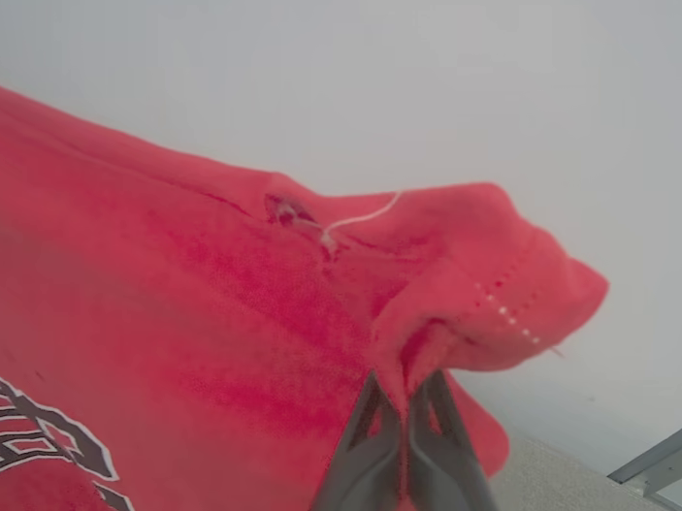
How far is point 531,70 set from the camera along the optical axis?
0.372 m

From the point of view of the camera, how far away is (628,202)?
40.0 cm

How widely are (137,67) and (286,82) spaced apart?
188 mm

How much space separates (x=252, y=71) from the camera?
1.607ft

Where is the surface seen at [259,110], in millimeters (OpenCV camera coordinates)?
(-83, -149, 517)

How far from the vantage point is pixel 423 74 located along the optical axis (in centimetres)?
41.3

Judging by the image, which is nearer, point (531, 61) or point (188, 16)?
point (531, 61)

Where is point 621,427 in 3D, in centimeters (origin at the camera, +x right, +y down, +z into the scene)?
(37.1, 22.8, 58.0)

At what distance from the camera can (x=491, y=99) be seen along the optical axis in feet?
1.313

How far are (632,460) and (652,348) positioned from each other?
22.7cm

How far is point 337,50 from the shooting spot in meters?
0.436

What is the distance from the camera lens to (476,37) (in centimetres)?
37.6

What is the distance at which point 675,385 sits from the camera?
19.77 inches

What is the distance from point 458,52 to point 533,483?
0.382 m

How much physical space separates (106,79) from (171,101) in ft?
0.294

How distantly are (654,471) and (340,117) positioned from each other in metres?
0.622

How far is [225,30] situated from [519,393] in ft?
1.793

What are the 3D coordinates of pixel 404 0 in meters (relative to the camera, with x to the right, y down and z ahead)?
(0.050, -0.200, 0.384)

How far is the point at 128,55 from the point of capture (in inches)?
21.68

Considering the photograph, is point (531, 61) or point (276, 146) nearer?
point (531, 61)
